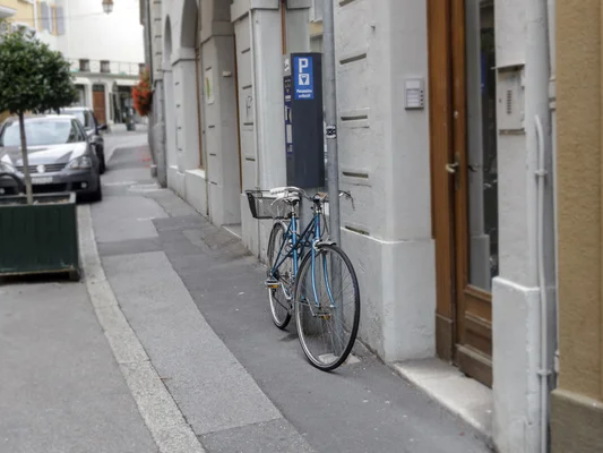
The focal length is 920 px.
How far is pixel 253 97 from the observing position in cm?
956

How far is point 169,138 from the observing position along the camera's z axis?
19.0 meters

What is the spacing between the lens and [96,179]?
16.4m

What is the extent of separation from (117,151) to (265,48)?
27219mm

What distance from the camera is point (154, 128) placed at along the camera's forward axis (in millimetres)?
21660

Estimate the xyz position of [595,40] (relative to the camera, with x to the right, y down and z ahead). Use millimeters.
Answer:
(1201, -760, 3760)

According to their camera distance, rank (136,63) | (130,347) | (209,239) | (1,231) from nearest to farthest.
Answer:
(130,347) < (1,231) < (209,239) < (136,63)

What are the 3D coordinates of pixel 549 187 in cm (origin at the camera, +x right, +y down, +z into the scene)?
(112, -18, 416)

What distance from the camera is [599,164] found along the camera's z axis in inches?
149

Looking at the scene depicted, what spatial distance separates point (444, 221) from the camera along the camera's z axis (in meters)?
5.77

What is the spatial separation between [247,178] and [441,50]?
204 inches

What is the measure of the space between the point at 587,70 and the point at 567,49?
152 millimetres

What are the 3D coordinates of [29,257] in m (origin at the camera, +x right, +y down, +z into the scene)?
(-2.78, 0.32, 9.34)

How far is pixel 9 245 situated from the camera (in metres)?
9.30

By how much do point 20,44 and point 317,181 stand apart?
5.22 m

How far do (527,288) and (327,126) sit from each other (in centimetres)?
247

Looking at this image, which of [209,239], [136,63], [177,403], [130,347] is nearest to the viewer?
[177,403]

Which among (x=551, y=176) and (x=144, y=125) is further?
(x=144, y=125)

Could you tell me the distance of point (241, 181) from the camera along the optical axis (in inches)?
450

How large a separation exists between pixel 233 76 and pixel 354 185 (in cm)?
596

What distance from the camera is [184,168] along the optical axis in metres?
16.0

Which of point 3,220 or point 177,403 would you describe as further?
point 3,220
